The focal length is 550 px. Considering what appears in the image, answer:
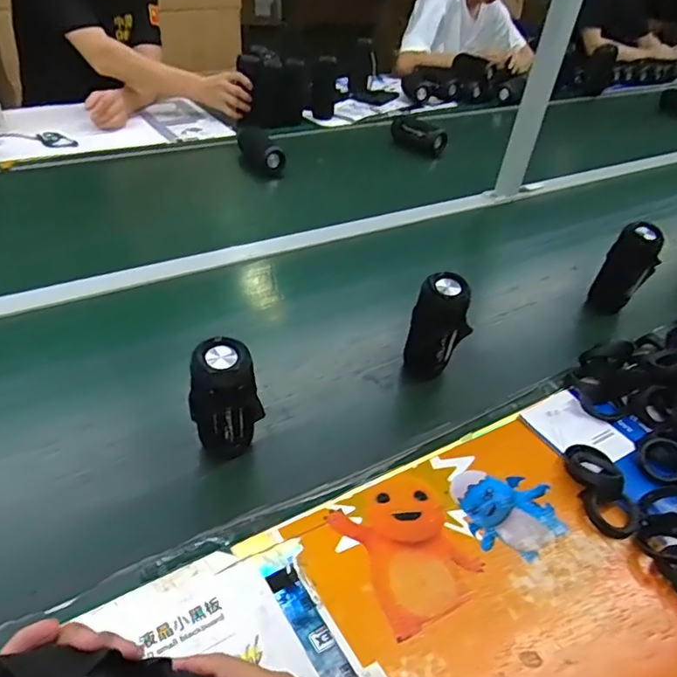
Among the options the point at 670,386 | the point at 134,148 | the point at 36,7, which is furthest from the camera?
the point at 36,7

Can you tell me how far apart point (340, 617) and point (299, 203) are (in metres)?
1.24

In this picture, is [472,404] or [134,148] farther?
[134,148]

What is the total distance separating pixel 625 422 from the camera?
756mm

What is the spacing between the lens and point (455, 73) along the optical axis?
2.03 metres

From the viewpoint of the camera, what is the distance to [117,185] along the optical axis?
156.9cm

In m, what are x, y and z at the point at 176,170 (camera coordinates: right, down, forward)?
(-0.451, -0.457, 1.568)

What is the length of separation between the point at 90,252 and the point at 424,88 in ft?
3.87

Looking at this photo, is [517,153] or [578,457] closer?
[578,457]

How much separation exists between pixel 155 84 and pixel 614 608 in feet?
5.37

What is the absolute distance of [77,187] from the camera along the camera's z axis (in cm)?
155.6

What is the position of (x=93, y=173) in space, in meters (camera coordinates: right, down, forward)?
(-0.672, -0.445, 1.542)

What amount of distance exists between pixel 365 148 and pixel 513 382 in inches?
31.06

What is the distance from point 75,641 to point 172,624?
0.593 ft

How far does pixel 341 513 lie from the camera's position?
595 mm

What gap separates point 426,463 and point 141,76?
55.65 inches

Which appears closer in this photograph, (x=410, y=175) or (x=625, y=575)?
(x=625, y=575)

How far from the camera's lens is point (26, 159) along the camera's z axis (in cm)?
126.7

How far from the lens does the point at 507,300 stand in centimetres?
105.0

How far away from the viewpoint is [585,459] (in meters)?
0.68

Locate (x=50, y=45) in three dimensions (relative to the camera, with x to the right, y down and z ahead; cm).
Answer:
(-83.4, -83.6, 166.0)

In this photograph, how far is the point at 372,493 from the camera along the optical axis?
2.023ft

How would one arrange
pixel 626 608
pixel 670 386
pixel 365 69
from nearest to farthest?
1. pixel 626 608
2. pixel 670 386
3. pixel 365 69
